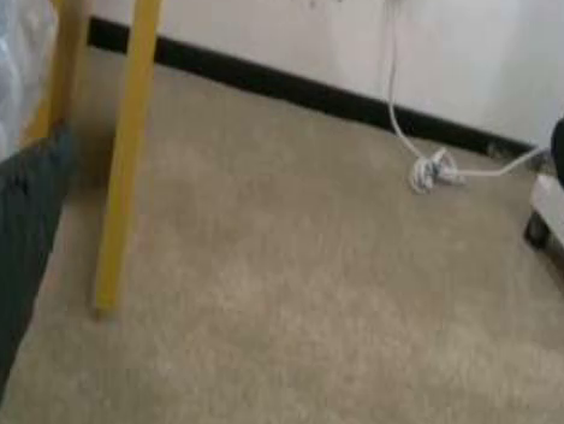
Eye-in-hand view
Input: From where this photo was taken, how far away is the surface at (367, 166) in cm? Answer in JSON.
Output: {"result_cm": 109.2}
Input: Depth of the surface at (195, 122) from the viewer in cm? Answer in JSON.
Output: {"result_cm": 99.6}
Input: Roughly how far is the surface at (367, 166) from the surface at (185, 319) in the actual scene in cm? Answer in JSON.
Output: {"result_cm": 53.8}
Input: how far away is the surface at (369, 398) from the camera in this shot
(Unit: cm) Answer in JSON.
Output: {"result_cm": 65.9}
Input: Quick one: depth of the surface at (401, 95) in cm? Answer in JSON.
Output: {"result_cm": 126.9}
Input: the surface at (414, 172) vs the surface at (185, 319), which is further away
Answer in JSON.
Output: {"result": "surface at (414, 172)"}
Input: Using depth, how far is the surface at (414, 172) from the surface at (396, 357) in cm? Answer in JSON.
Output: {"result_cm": 43.7}
